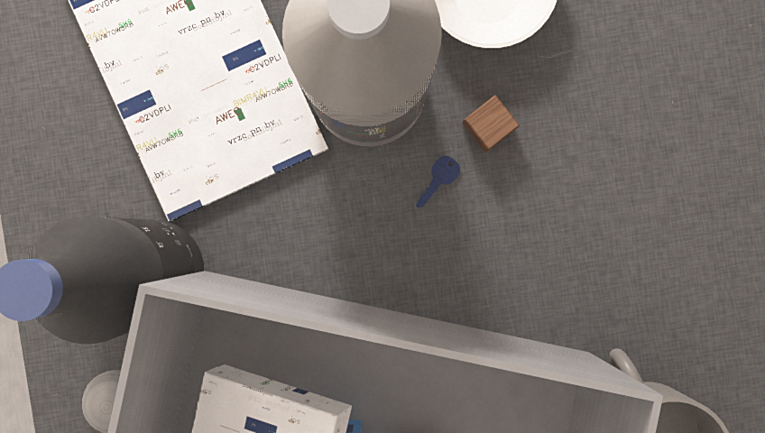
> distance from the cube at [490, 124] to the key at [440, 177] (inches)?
About 2.3 inches.
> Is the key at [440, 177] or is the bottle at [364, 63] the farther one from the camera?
The more distant is the key.
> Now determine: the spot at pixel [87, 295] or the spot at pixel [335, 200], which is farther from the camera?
The spot at pixel [335, 200] is further.
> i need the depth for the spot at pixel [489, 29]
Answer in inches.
The spot at pixel [489, 29] sits about 32.2 inches away.
